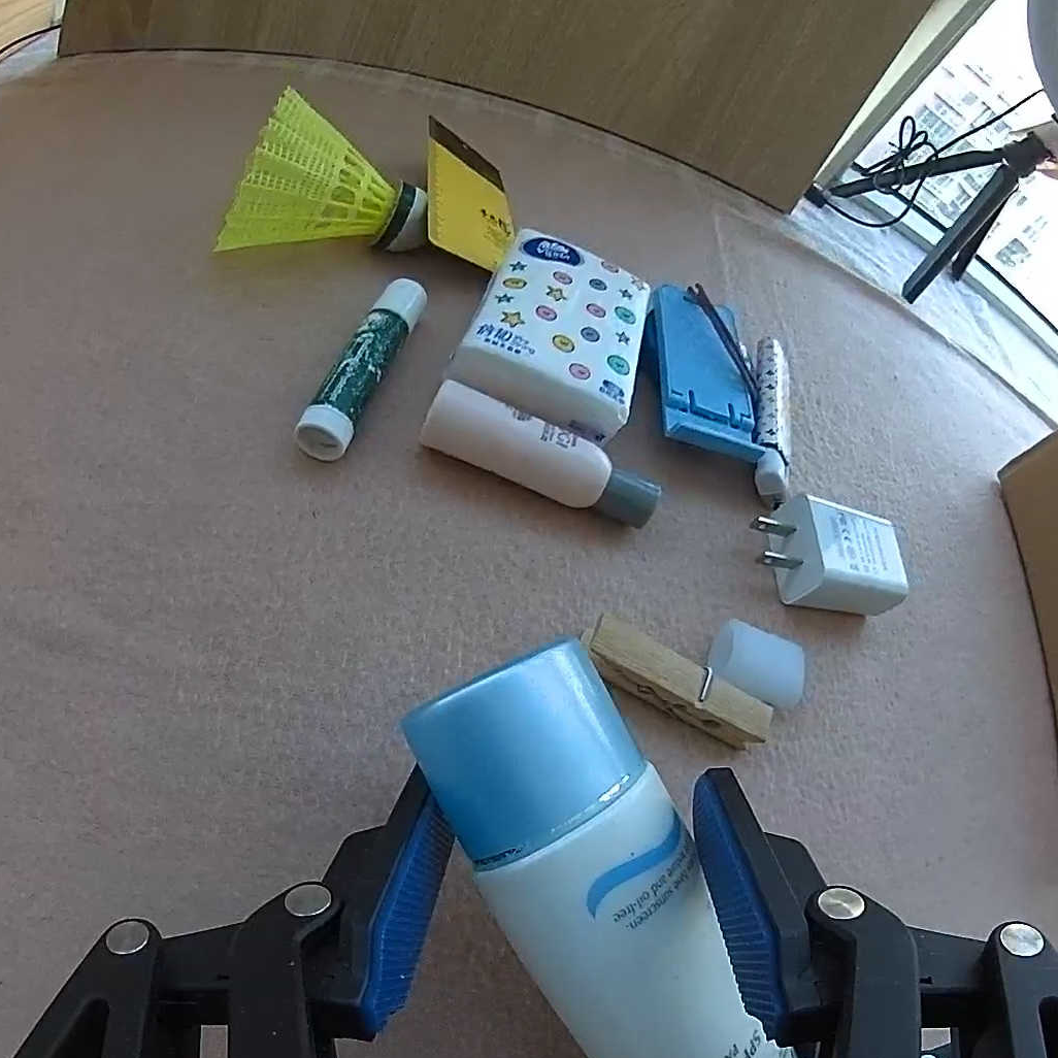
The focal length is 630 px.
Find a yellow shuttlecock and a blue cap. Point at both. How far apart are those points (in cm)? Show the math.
Yellow shuttlecock: pixel (304, 185), depth: about 15.6 cm
Blue cap: pixel (522, 753), depth: about 9.7 cm
Gap across the image: about 17.7 cm
Depth gap = 15.6 - 9.7 = 5.9 cm
Straight-line distance = sqrt(gap across the image^2 + depth gap^2) = sqrt(17.7^2 + 5.9^2) = 18.7 cm
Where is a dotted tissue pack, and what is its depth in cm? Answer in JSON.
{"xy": [551, 343], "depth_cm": 17.4}
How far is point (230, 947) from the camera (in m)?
0.07
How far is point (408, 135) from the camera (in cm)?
24.3
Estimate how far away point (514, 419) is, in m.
0.17
